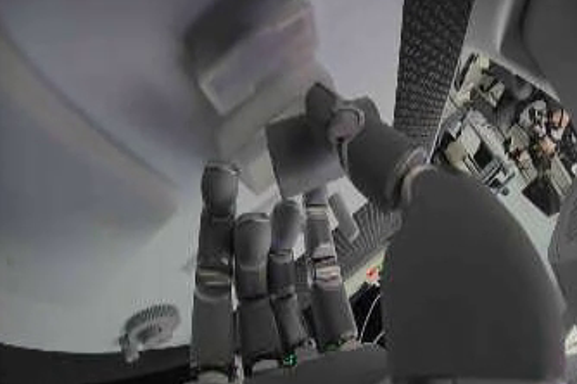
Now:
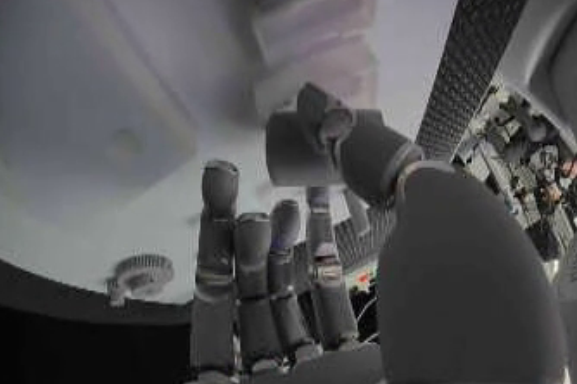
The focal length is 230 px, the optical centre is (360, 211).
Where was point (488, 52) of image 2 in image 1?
[450, 30]
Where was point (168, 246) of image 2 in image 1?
[171, 294]
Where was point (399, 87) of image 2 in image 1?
[362, 90]
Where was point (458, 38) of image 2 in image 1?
[414, 25]
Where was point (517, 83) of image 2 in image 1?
[490, 51]
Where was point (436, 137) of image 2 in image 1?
[413, 126]
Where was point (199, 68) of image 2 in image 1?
[161, 132]
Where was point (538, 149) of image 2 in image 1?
[526, 107]
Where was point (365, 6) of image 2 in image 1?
[308, 27]
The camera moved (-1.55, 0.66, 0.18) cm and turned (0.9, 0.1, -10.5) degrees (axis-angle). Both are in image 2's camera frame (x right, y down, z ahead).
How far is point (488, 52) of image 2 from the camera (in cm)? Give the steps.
Match in image 1: (450, 30)
Lens distortion: too large to triangulate
Estimated depth ≈ 18.1 cm
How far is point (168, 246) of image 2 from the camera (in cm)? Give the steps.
Match in image 1: (171, 294)
Lens distortion: too large to triangulate
Estimated depth ≈ 17.0 cm
